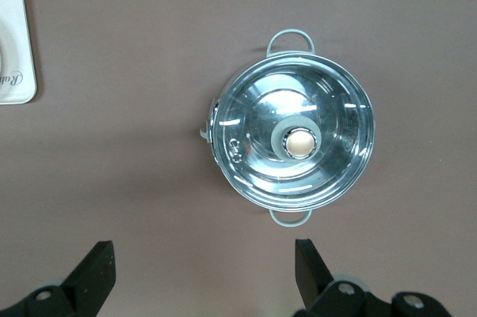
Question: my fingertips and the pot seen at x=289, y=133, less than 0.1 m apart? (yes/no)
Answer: no

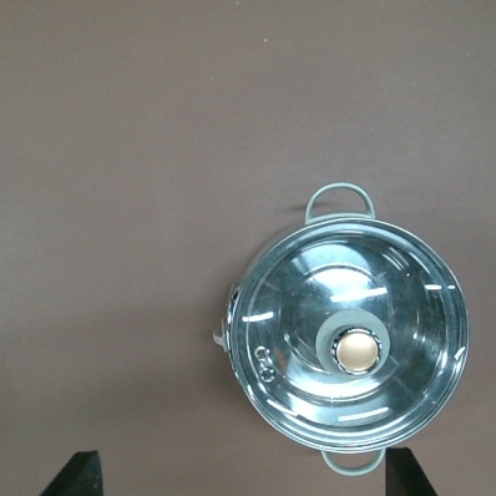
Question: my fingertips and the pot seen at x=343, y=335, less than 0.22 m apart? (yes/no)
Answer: no

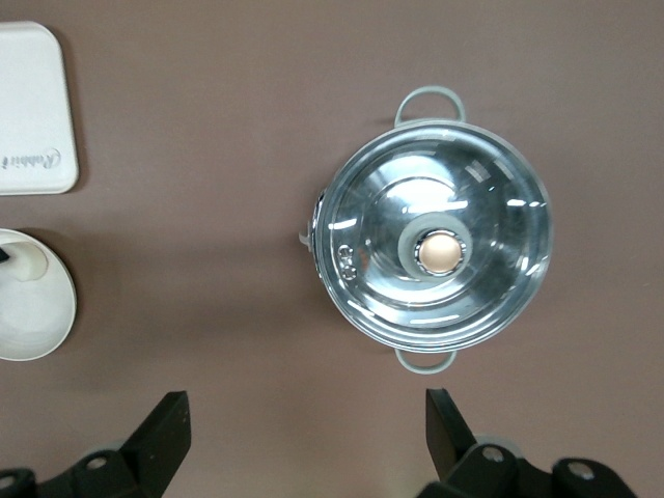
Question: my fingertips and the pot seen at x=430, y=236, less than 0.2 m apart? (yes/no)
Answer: no

